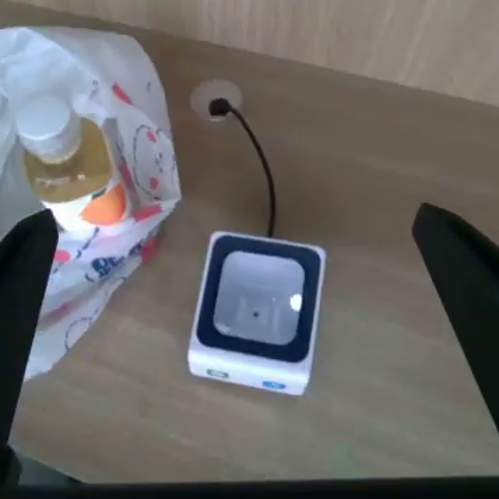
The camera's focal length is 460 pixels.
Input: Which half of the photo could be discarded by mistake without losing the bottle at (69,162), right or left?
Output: right
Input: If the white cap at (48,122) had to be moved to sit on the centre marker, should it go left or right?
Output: right
